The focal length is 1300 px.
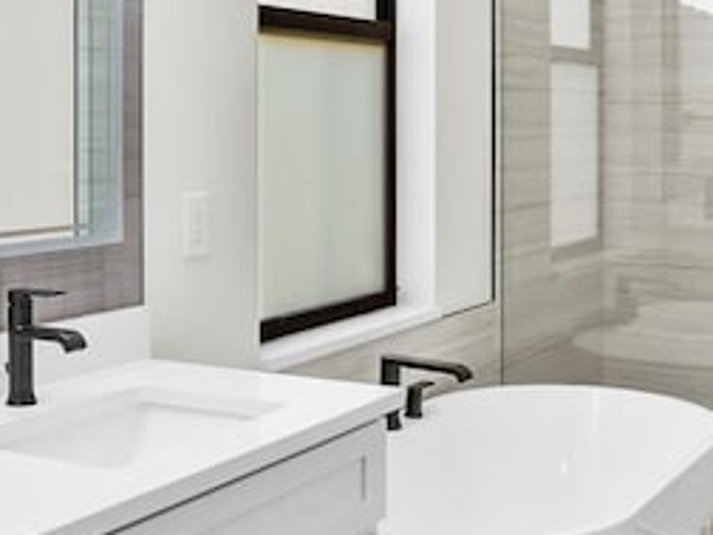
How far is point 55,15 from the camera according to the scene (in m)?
2.01

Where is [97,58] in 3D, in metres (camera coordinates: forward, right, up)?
(2.09, -0.42, 0.34)

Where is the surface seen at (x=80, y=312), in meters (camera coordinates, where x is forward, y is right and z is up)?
(2.11, -0.44, -0.07)

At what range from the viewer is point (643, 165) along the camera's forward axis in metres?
3.61

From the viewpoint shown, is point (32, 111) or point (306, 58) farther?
point (306, 58)

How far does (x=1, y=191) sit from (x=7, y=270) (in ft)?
0.39

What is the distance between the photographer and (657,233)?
3.60 metres

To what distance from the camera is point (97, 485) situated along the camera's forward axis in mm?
1395

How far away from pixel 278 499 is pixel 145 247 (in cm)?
75

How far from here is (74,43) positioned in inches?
80.8

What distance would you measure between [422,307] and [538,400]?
1.24 feet

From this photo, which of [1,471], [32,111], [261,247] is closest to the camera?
[1,471]

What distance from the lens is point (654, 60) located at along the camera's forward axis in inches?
140

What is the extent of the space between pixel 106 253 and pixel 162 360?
23 centimetres

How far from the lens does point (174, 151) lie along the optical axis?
2294mm

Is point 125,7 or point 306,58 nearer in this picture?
point 125,7

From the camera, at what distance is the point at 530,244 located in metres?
3.59

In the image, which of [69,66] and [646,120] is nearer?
[69,66]

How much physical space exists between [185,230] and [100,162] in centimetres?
26

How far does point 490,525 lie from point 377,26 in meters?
1.23

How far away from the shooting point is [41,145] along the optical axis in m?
2.01

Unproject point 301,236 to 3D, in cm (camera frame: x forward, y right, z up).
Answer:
(296, -13, 7)

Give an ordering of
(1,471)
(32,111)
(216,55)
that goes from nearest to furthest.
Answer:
1. (1,471)
2. (32,111)
3. (216,55)
